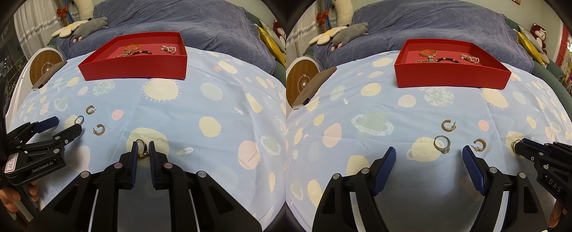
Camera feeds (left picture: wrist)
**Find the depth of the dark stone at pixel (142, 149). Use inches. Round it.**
5

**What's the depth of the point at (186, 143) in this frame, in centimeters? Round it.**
12

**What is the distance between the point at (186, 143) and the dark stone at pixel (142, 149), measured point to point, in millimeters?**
54

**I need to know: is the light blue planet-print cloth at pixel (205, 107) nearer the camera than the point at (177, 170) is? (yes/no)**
No.

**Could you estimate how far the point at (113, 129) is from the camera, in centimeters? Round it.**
15

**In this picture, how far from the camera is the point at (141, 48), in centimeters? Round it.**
33

